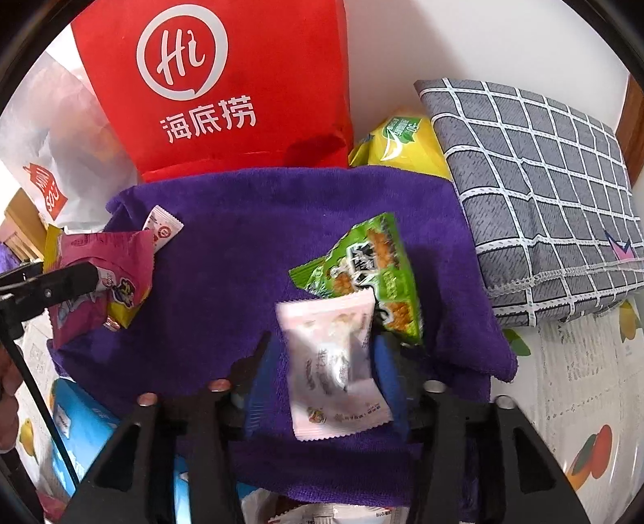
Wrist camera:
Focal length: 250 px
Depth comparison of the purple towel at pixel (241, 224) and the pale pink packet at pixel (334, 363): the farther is the purple towel.
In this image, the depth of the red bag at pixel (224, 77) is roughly 0.132 metres.
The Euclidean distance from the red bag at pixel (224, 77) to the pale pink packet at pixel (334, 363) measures 0.189 metres.
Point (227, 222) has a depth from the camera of 0.210 metres.
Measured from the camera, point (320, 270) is 0.145 metres away.
